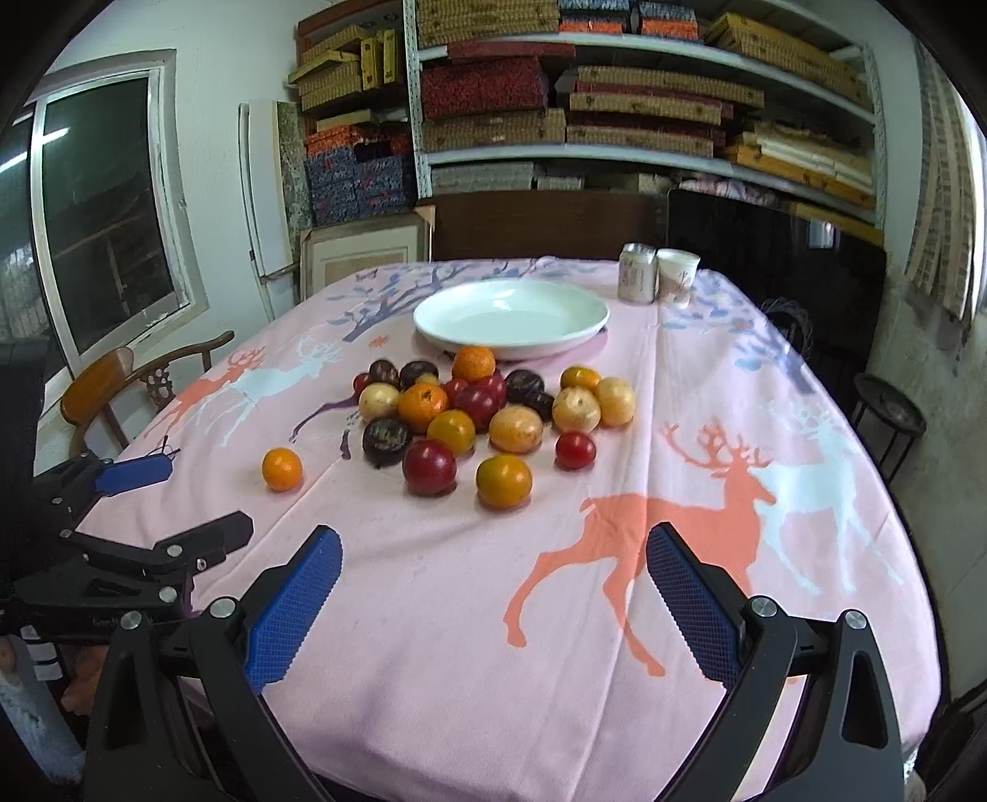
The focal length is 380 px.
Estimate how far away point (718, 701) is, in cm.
13.0
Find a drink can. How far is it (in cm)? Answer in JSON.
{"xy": [639, 268], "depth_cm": 53.8}
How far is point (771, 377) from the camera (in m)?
0.36
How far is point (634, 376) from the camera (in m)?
0.39
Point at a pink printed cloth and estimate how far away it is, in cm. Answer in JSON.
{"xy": [470, 658], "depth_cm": 17.0}
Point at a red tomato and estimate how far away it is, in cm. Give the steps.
Pixel: (574, 449)
Endpoints: (556, 450), (596, 450)
Apparent span = 596 - 556 = 40 px
Actual span ~ 3.0 cm
Depth = focal length * actual span / apparent span = 380 * 3.0 / 40 = 28.5 cm
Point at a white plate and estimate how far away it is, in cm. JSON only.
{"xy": [522, 318], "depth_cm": 51.7}
